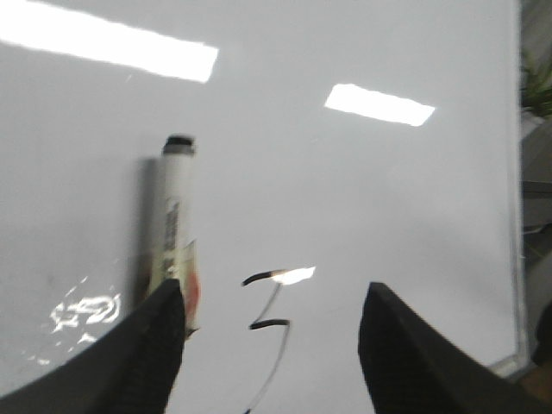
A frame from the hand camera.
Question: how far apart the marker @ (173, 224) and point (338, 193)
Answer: approx 134 mm

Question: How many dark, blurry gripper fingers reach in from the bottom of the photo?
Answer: Two

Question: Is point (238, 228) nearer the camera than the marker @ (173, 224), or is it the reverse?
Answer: That's the marker @ (173, 224).

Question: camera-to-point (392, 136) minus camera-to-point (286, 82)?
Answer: 72 mm.

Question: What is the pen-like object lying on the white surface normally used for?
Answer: Writing or drawing

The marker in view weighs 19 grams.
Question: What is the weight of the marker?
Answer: 19 grams

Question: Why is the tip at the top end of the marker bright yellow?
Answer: It isn't yellow; it's black.

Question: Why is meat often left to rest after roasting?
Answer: Resting lets the juices settle so that less runs out when the meat is cut.

